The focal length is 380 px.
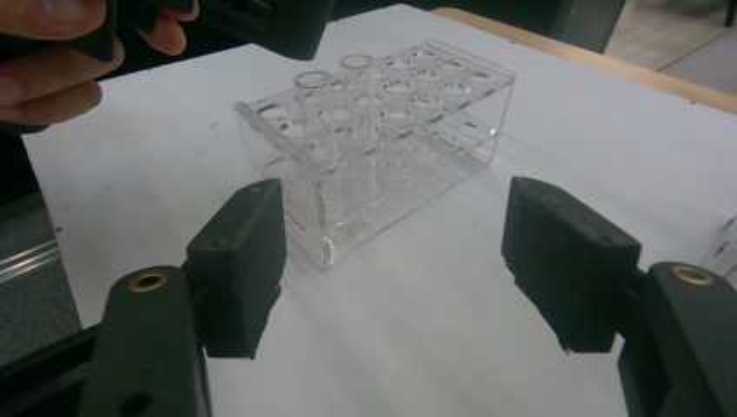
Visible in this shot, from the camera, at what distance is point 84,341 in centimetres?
6.2

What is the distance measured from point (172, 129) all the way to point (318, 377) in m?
0.26

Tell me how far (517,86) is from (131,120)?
36.8 cm

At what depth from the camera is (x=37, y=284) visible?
1017 millimetres

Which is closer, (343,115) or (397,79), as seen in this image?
(343,115)

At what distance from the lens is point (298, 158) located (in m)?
0.18

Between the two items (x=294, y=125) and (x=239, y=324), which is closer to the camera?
(x=239, y=324)

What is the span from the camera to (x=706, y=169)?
0.926 feet

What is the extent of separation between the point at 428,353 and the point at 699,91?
45.1 centimetres

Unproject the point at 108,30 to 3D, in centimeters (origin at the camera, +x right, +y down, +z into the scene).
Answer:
(-8.7, -6.0, 12.5)

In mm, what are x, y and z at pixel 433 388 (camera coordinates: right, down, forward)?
(30, 81, 170)

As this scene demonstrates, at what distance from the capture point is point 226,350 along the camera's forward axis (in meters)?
0.07

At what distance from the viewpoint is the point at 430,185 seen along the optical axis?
268 mm

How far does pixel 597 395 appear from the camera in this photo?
0.17m

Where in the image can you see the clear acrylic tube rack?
[374, 145]

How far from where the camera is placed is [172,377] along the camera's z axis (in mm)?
51

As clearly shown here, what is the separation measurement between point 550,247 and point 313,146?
0.438 ft

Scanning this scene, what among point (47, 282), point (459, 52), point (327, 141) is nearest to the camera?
point (327, 141)
